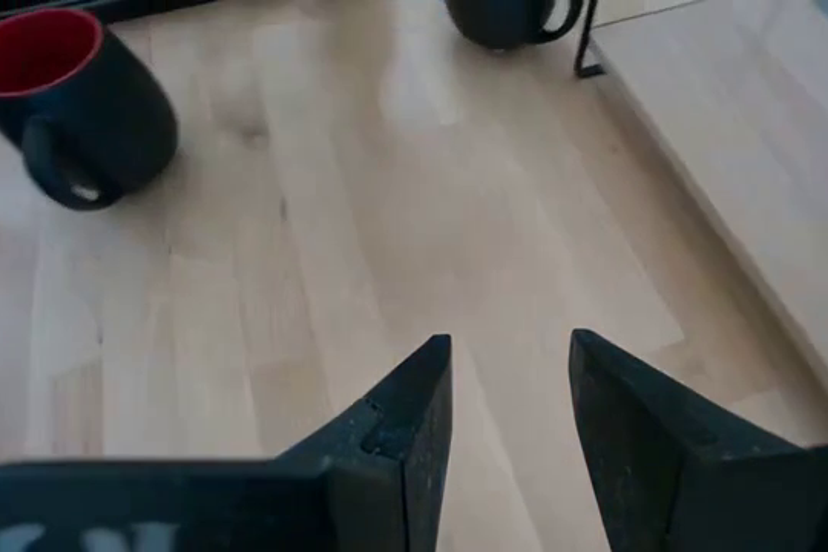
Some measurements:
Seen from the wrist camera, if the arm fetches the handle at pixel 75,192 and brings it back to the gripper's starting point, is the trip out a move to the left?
Yes.
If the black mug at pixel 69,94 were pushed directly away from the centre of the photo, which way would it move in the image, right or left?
Left.
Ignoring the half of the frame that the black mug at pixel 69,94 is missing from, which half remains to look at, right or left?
Left.
